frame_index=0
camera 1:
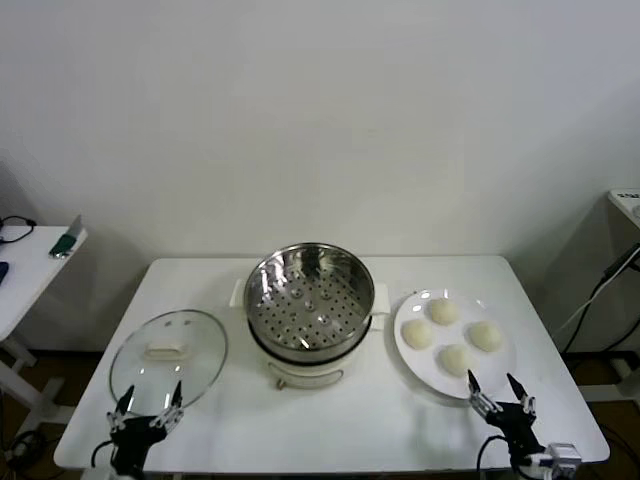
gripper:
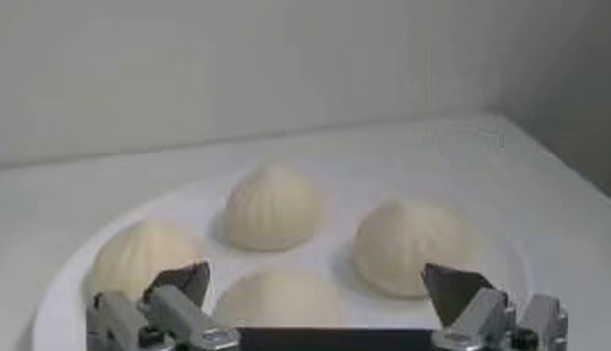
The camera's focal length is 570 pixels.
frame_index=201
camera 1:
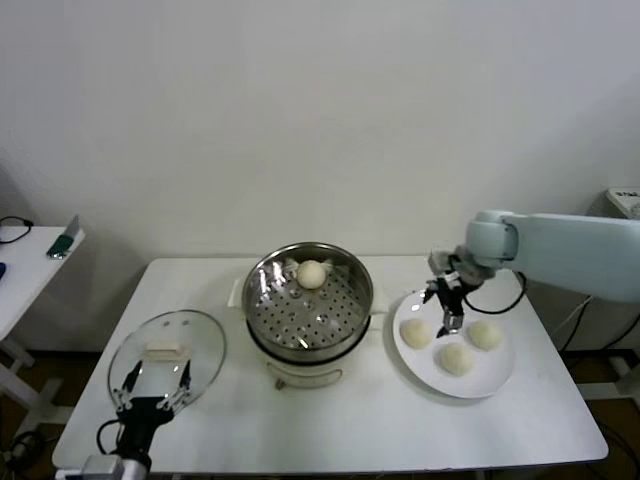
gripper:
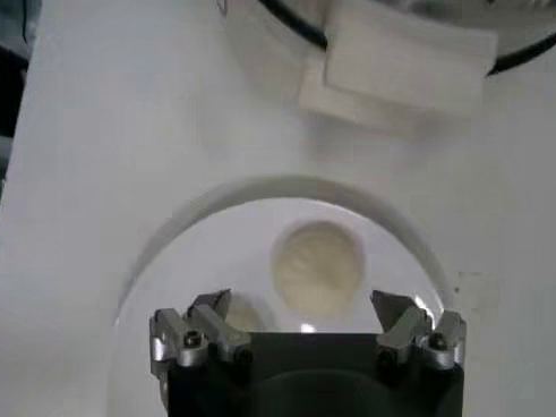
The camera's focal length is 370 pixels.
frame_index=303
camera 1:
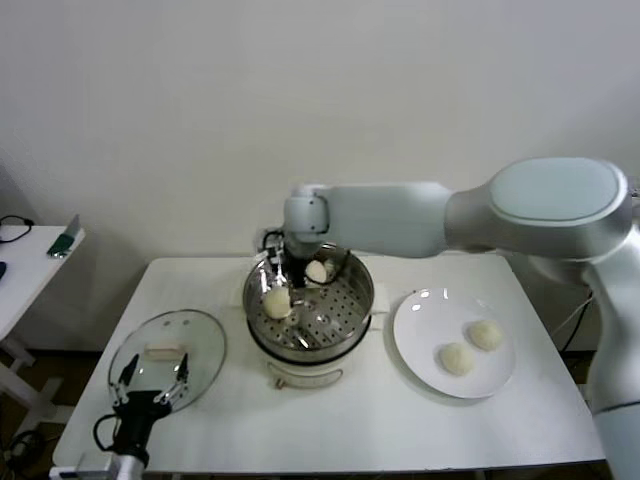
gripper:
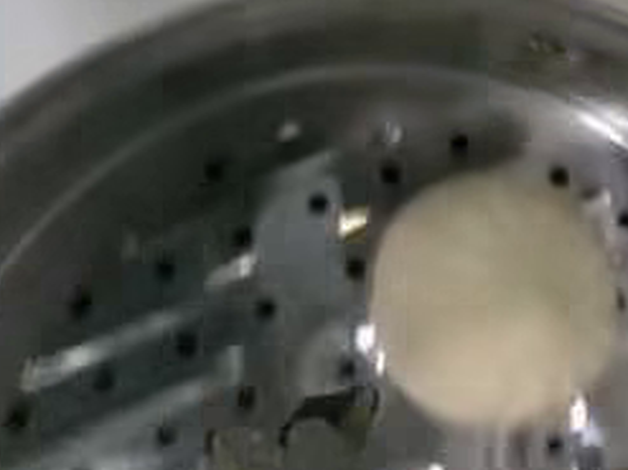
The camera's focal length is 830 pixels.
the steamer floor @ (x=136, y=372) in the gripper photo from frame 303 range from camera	261mm
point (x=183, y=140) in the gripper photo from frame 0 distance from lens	666mm
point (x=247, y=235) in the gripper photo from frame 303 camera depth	264mm
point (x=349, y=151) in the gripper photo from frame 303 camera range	265mm
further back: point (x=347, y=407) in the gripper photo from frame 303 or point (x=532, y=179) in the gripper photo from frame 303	Point (x=532, y=179) in the gripper photo from frame 303
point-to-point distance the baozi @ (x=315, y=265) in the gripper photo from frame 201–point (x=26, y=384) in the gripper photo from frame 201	266mm
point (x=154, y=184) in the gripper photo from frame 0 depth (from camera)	593mm
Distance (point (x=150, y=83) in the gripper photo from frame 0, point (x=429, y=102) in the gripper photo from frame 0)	323mm
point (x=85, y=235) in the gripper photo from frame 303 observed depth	259mm
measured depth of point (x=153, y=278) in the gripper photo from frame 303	263mm
